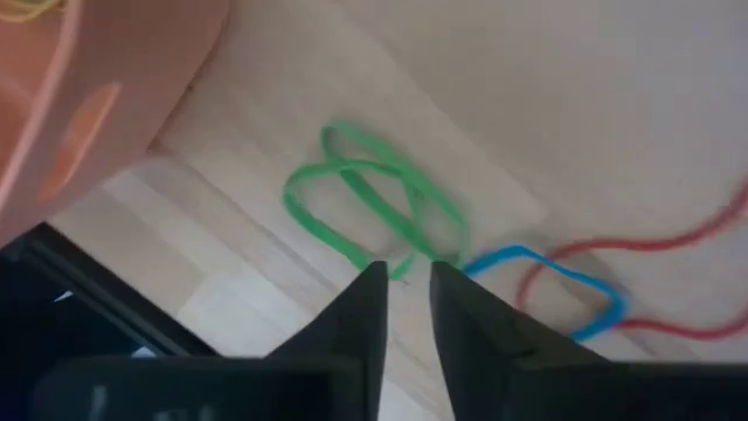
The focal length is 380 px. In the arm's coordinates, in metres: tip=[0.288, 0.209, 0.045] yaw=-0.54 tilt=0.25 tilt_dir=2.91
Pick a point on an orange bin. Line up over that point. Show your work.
Orange bin: at (102, 60)
Going straight down, the gripper lands at: (428, 202)
Offset right in the image ≈ -0.068 m
Offset up in the image ≈ 0.057 m
Image right, in the arm's axes = (cos(yaw), sin(yaw)) = (cos(-0.54), sin(-0.54)) = (0.858, -0.514)
Image up, in the arm's axes = (-sin(yaw), cos(yaw)) = (0.514, 0.858)
Move = offset right · image right + offset up · image up = -0.068 · (0.858, -0.514) + 0.057 · (0.514, 0.858) = (-0.029, 0.084) m
New position = tip + move = (0.288, 0.209) + (-0.029, 0.084) = (0.259, 0.293) m
Length of the move = √((-0.029)² + 0.084²) = 0.089 m
Lined up to begin with (within 0.02 m)? 0.089 ≥ 0.02, so no
